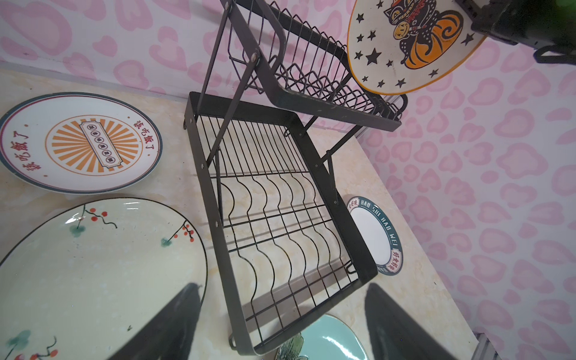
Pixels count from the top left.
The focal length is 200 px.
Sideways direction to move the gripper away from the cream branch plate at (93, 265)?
right
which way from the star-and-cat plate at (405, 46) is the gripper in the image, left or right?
left
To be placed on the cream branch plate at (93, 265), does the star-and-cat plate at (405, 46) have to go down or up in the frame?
down
